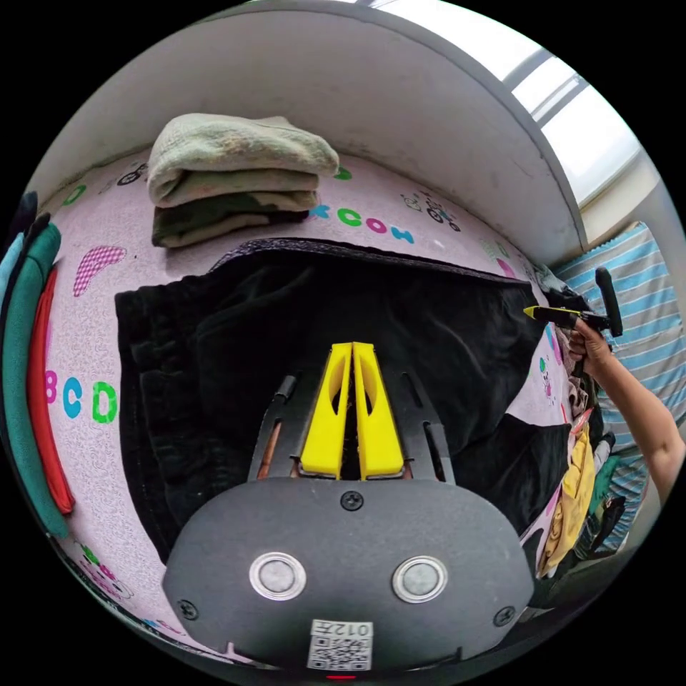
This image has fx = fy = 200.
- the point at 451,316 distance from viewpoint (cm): 32.4
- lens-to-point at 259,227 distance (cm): 25.5
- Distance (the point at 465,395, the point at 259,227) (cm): 39.4
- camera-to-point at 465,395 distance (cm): 25.9
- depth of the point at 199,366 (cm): 11.8
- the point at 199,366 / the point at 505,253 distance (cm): 113.2
